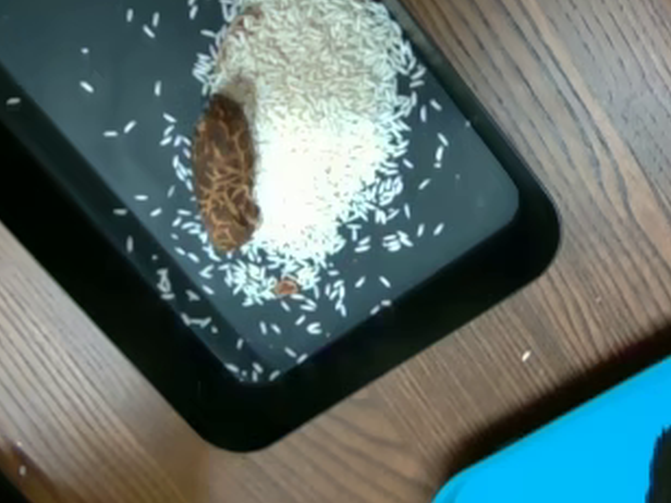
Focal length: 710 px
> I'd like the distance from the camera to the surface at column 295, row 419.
13 inches
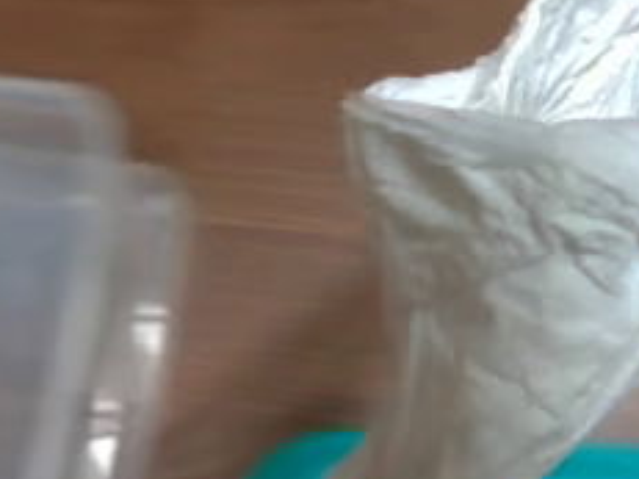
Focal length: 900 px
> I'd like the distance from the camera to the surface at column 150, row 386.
17 inches
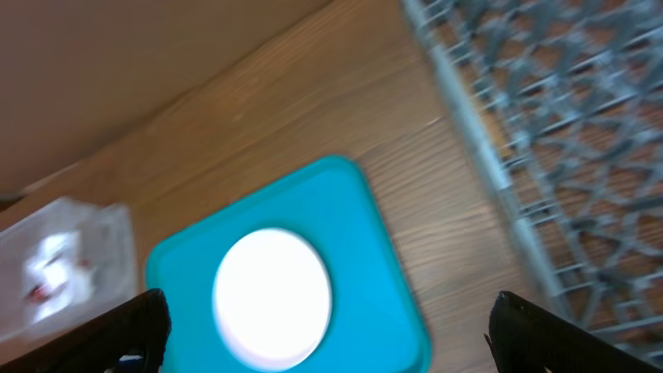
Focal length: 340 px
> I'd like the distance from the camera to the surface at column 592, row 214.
14 inches
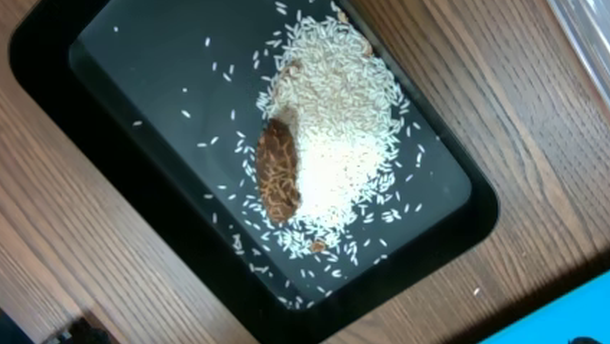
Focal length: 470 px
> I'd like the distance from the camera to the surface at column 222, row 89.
12 inches
